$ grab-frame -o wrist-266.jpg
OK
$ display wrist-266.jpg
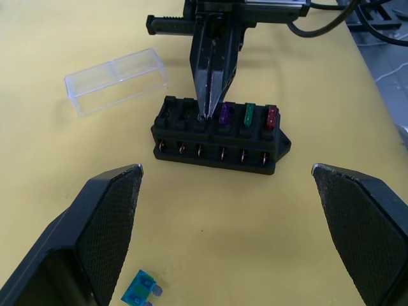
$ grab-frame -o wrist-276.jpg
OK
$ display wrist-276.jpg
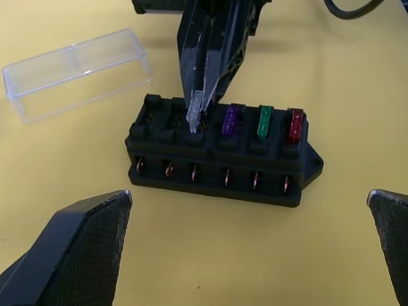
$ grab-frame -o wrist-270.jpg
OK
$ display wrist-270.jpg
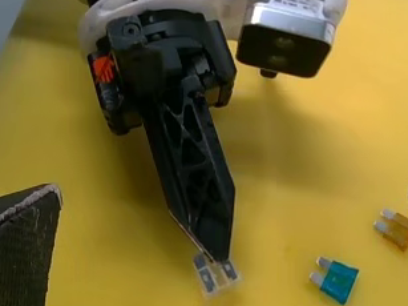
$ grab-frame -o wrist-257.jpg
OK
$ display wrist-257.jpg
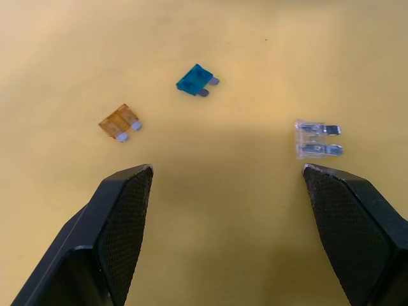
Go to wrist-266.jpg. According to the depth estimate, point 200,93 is 0.17 m from the camera.
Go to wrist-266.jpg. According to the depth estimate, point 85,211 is 0.06 m from the camera.
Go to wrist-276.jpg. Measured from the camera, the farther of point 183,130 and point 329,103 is point 329,103.
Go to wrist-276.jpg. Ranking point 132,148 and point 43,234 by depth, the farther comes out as point 132,148.
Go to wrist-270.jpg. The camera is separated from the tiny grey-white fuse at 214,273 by 0.23 m.
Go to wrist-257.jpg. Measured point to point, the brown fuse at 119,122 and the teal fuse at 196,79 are 0.05 m apart.
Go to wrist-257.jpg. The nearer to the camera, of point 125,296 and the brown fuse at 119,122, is point 125,296.
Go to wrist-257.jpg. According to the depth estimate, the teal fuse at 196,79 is 0.14 m from the camera.
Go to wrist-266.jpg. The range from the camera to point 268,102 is 0.23 m.
